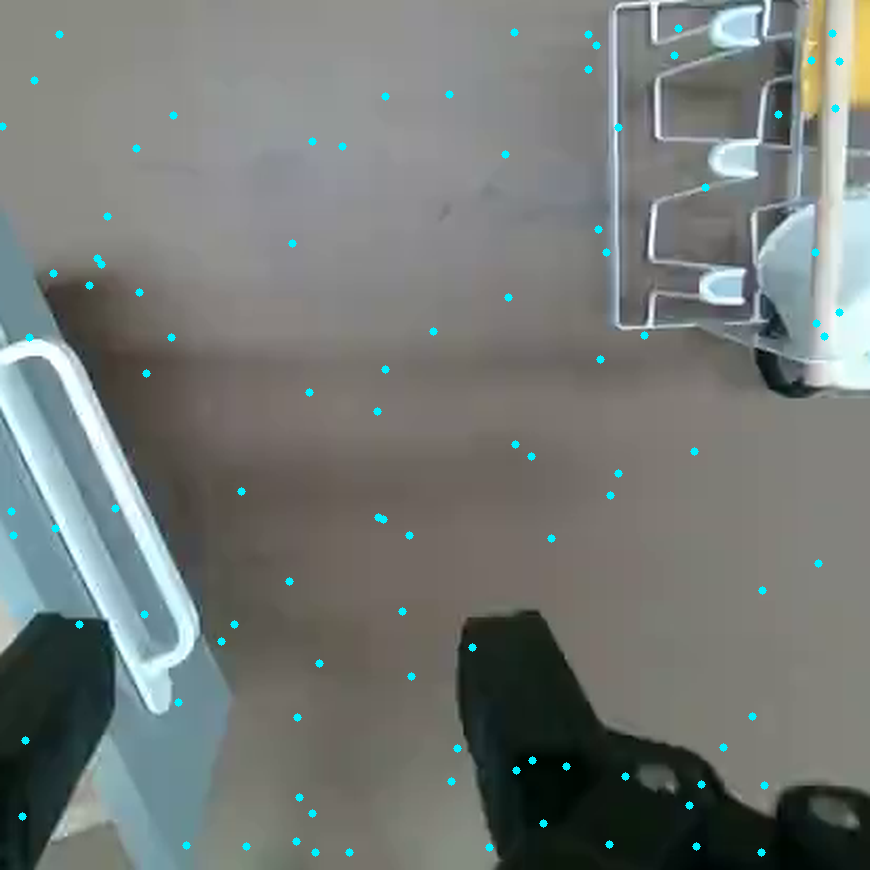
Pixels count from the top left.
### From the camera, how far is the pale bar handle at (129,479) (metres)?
0.373 metres

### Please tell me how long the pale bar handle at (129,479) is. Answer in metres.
0.167 metres

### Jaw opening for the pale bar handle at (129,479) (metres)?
0.041 metres

